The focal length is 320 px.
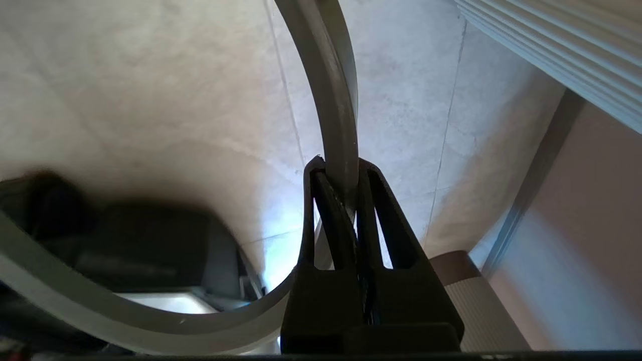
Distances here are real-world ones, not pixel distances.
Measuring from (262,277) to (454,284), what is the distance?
565 mm

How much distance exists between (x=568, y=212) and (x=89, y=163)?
982mm

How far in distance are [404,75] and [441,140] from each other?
194 mm

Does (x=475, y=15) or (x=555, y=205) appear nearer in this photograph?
(x=475, y=15)

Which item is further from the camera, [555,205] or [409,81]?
[555,205]

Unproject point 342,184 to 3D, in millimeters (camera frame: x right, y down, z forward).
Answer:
(8, 1, 128)

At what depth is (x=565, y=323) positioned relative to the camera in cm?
84.7

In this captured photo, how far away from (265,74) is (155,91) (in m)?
0.17

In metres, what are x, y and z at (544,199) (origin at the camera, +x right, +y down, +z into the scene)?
(0.553, 0.044, 0.789)

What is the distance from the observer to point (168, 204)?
633 mm

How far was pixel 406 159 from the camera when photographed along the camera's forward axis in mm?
705

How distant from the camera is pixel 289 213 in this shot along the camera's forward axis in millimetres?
729

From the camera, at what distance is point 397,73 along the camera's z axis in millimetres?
558

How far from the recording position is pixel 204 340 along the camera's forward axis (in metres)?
0.18

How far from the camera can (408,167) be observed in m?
0.72

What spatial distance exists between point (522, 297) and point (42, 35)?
1246 millimetres

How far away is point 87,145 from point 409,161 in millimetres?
599

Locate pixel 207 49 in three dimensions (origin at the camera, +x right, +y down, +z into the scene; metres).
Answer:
(-0.161, -0.188, 0.458)

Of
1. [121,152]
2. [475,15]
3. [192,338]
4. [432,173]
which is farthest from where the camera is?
[432,173]

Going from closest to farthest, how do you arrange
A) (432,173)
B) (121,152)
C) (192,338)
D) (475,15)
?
(192,338), (475,15), (121,152), (432,173)

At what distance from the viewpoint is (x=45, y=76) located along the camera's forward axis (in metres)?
0.43

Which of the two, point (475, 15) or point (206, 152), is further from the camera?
point (206, 152)

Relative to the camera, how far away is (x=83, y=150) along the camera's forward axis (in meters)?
0.52
